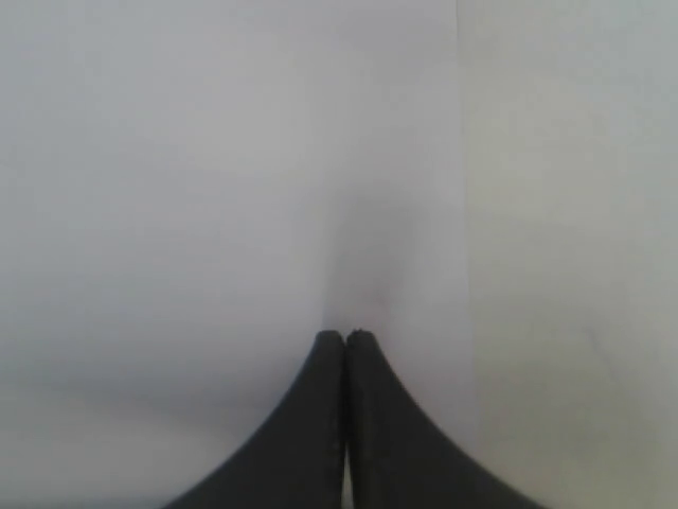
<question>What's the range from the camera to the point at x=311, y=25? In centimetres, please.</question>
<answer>Measured from the camera, the point at x=311, y=25 is 13.6 centimetres away.</answer>
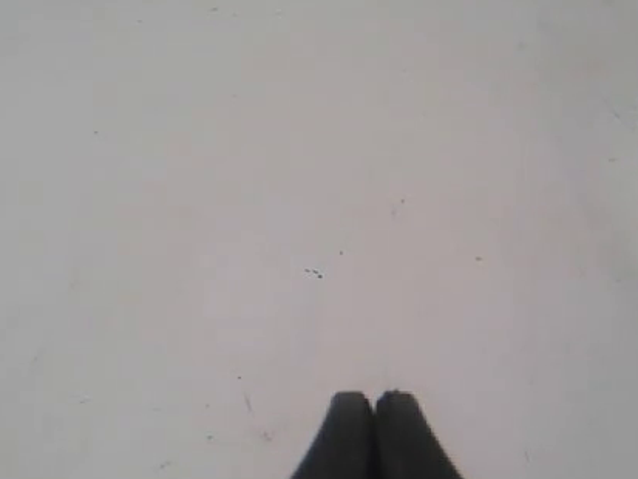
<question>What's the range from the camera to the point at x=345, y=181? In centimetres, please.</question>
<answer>Measured from the camera, the point at x=345, y=181 is 36.3 centimetres away.</answer>
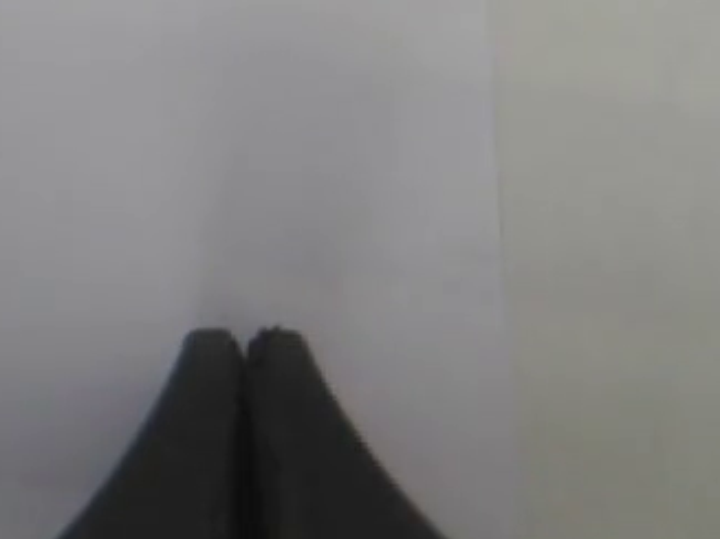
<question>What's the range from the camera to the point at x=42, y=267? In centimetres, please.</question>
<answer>Measured from the camera, the point at x=42, y=267 is 12.7 centimetres away.</answer>
